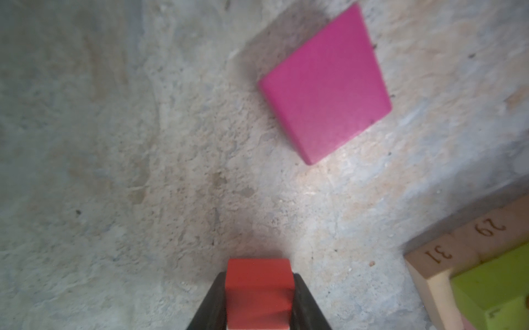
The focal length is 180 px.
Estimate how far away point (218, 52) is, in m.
0.060
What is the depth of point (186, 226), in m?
0.085
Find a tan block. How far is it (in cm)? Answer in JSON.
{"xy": [443, 258], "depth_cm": 9.1}
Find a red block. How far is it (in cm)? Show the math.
Location: (259, 280)
Edges: (225, 294), (293, 293)
Size in pixels = sqrt((293 - 225)**2 + (294 - 293)**2) = 68 px
True size ~ 2.9 cm
Distance = focal length * true size / size in pixels = 180 * 2.9 / 68 = 7.7 cm
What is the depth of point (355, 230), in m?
0.093
